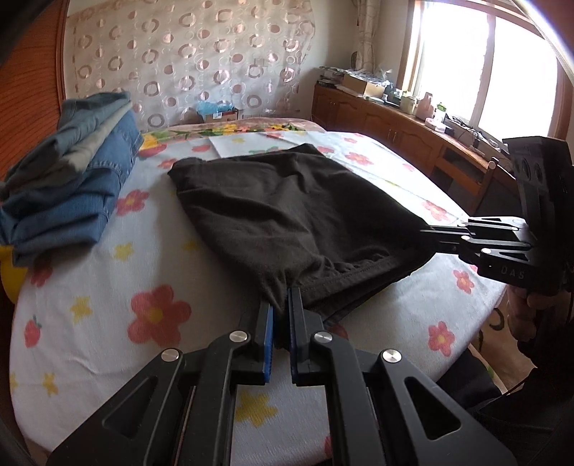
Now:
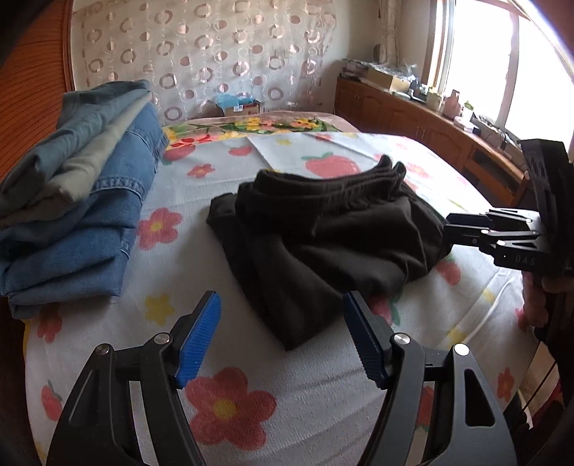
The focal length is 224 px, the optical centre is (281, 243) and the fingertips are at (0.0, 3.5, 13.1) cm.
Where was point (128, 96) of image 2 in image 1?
[114, 105]
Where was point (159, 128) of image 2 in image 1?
[138, 131]
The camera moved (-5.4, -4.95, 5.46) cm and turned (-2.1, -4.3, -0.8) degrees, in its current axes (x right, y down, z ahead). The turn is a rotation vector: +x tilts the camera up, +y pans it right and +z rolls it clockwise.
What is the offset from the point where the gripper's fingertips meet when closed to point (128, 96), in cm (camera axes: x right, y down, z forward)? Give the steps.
In image 1: (114, 105)
Lens distortion: too large to triangulate
Depth ≈ 15.5 cm
Right of the camera ≈ -16.1 cm
Down from the camera ≈ -15.6 cm
Offset = (right, down, depth) − fingertips = (-16.1, -15.6, 15.5) − (0.0, 3.5, 13.1) = (-16.1, -19.1, 2.4) cm
Between the fingers? no
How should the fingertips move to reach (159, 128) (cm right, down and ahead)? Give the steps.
In image 1: (138, 131)
Lens distortion: too large to triangulate
Depth ≈ 20.7 cm
Right of the camera ≈ -14.2 cm
Down from the camera ≈ -13.5 cm
Offset = (right, down, depth) − fingertips = (-14.2, -13.5, 20.7) − (0.0, 3.5, 13.1) = (-14.2, -17.0, 7.6) cm
Between the fingers? no
